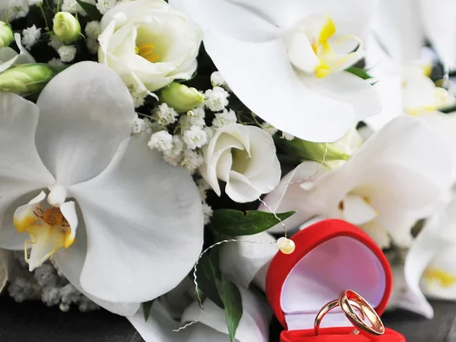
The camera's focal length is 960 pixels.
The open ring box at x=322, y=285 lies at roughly 15.6 inches from the camera.
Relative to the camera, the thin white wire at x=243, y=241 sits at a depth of 15.2 inches.
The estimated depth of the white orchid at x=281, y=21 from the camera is 15.7 inches.
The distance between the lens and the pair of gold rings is 14.2 inches.
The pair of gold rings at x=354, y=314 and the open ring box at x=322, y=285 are 1.5 inches apart.
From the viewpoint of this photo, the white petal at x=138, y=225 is 14.3 inches away.
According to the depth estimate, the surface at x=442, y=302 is 18.2 inches from the camera.
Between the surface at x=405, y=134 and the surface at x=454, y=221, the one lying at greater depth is the surface at x=454, y=221.
